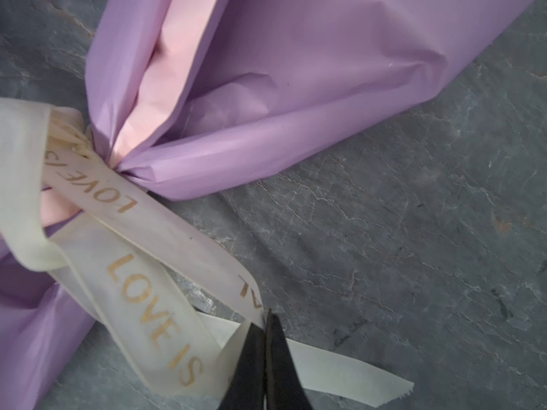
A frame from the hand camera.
[request] Please tell me the depth of point 404,310 as seen from the camera.
[reply] approx. 0.182 m
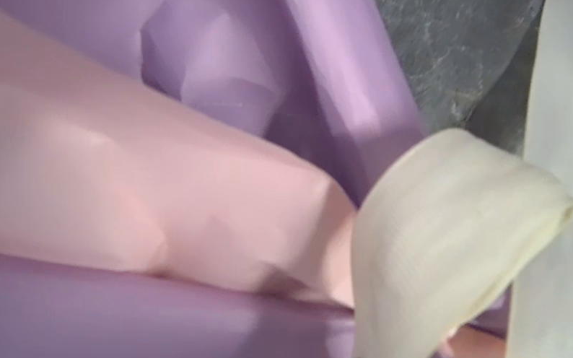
[request] Please tell me the depth of point 312,19 as seen from the camera.
[reply] approx. 0.098 m
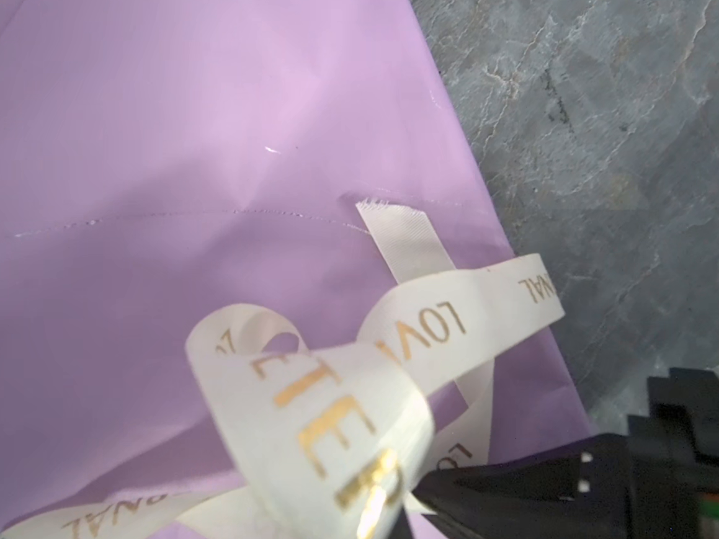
[request] Please tell me the depth of point 413,86 as seen from the camera.
[reply] approx. 0.181 m
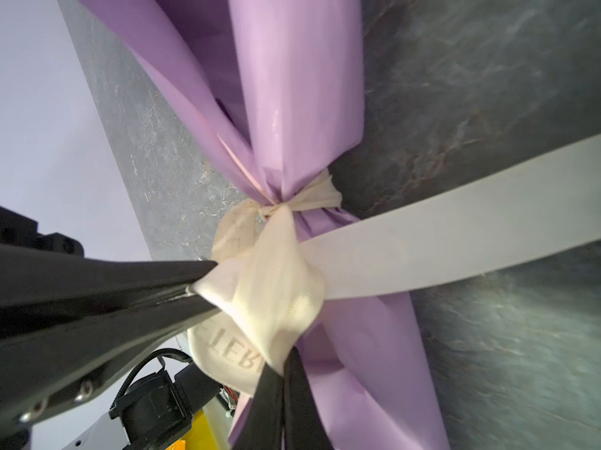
[request] Please tell me the depth of point 462,288 as seen from the camera.
[reply] approx. 0.108 m
